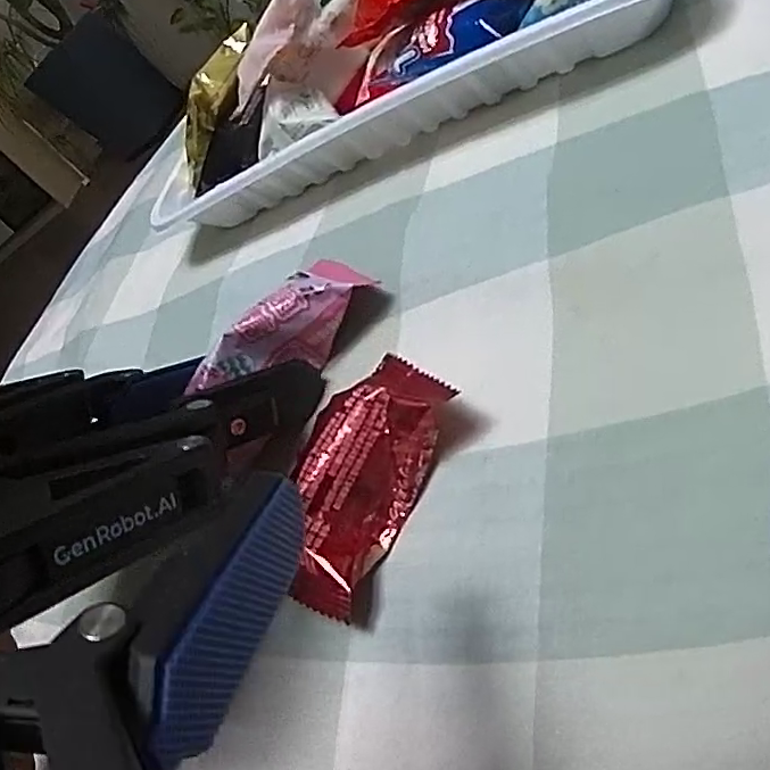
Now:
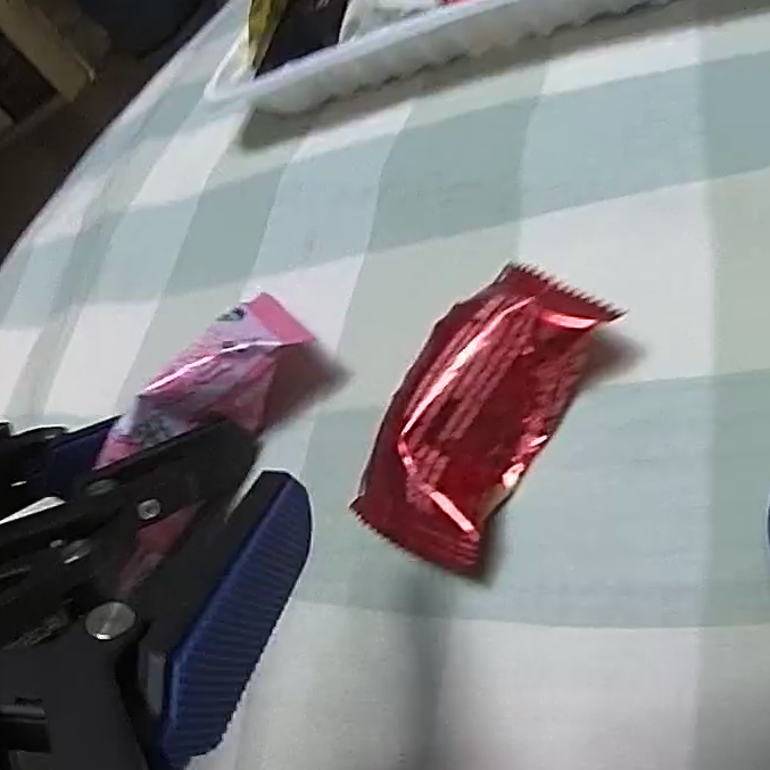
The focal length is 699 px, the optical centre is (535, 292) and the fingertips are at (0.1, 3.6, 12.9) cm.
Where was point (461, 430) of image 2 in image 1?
[339, 502]
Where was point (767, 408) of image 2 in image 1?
[598, 465]
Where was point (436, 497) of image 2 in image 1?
[318, 559]
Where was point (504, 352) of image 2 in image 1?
[367, 434]
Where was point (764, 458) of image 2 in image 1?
[599, 511]
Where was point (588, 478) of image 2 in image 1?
[446, 537]
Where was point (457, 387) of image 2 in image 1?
[331, 466]
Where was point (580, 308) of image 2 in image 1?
[430, 389]
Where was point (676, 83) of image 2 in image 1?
[533, 166]
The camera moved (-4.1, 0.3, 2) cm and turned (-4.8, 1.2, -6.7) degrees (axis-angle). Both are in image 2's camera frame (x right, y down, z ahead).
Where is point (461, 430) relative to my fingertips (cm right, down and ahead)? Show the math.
Match in image 1: (339, 502)
Lens distortion: too large to triangulate
Depth by eye ≈ 14.3 cm
Right of the camera = (x − centre x) × depth / focal length = (461 − 535) × 14.3 / 699 = -1.5 cm
Down from the camera = (y − centre y) × depth / focal length = (430 − 292) × 14.3 / 699 = 2.8 cm
From the fingertips = (right, down, depth) − fingertips = (-1.5, 2.8, 14.3) − (0.1, 3.6, 12.9) = (-1.6, -0.8, 1.4) cm
Would closing now pinch that exact spot? no
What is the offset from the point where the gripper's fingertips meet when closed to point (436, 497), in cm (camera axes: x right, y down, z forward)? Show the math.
Match in image 1: (318, 559)
Lens distortion: too large to triangulate
Depth by eye ≈ 13.6 cm
Right of the camera = (x − centre x) × depth / focal length = (436 − 535) × 13.6 / 699 = -1.9 cm
Down from the camera = (y − centre y) × depth / focal length = (497 − 292) × 13.6 / 699 = 4.0 cm
From the fingertips = (right, down, depth) − fingertips = (-1.9, 4.0, 13.6) − (0.1, 3.6, 12.9) = (-2.0, 0.4, 0.7) cm
Would closing now pinch that exact spot? maybe
